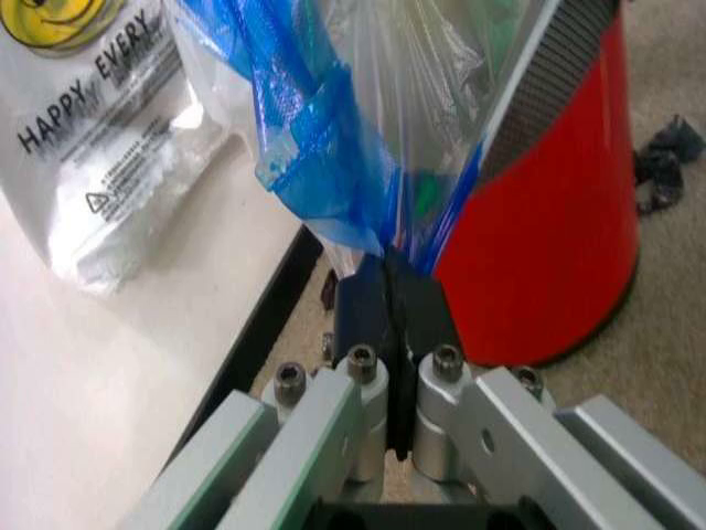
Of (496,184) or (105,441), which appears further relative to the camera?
(105,441)

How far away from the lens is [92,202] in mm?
335

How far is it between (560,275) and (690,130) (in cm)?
20.2

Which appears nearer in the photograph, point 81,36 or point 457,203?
point 457,203

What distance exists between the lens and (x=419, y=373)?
87 millimetres

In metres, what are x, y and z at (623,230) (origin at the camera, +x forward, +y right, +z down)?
(0.253, 0.192, -0.021)

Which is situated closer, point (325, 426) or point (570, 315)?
point (325, 426)

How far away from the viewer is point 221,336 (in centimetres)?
46.5

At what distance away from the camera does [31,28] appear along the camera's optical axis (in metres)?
0.317

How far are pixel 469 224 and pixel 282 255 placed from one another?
1.167 feet

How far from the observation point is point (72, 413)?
35.9 centimetres

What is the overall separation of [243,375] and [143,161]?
233 mm

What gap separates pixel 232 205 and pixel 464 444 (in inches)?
17.25

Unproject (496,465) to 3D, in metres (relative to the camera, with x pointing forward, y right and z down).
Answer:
(0.073, 0.029, 0.030)

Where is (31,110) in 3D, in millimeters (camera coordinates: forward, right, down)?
(318, -288, -107)

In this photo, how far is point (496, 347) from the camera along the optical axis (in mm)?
280

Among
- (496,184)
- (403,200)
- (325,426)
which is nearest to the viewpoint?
(325,426)

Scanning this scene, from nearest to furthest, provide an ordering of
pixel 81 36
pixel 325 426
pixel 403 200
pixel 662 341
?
pixel 325 426 → pixel 403 200 → pixel 662 341 → pixel 81 36

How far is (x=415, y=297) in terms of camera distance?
108 millimetres

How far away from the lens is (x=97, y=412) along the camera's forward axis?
374 millimetres

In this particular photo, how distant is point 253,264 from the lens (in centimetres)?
49.4

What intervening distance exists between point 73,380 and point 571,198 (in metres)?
0.452
